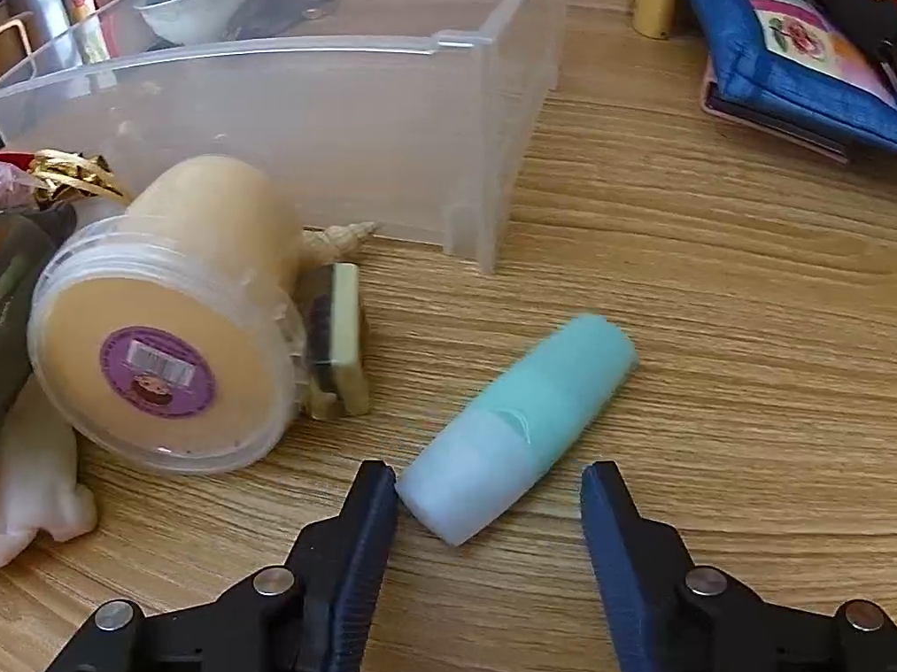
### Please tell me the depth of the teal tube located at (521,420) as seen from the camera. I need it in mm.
The depth of the teal tube located at (521,420) is 117 mm.

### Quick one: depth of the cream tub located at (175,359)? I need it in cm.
The range from the camera to the cream tub located at (175,359) is 10.3 cm.

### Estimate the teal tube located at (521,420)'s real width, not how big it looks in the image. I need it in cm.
The teal tube located at (521,420) measures 2.3 cm across.

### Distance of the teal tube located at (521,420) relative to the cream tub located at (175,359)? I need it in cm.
The straight-line distance between the cream tub located at (175,359) and the teal tube located at (521,420) is 7.6 cm.

